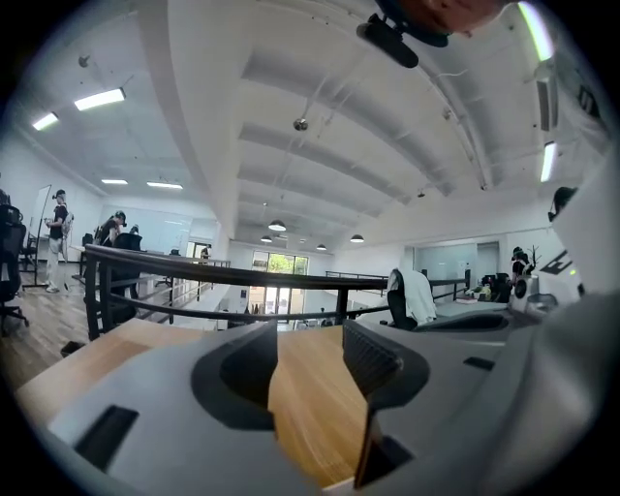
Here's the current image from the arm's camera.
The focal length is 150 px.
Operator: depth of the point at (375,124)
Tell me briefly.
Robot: Somewhere near 2.07 metres.
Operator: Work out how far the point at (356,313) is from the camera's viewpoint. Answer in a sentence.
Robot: It's 0.93 metres away.
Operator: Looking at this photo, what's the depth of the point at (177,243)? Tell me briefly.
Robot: Somewhere near 3.52 metres.
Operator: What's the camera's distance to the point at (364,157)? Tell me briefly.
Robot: 2.99 metres.
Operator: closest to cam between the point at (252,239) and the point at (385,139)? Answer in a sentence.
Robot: It's the point at (385,139).
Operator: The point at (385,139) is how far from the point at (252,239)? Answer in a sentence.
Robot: I get 5.32 metres.
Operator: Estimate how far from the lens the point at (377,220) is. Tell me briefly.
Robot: Roughly 5.48 metres from the viewpoint.
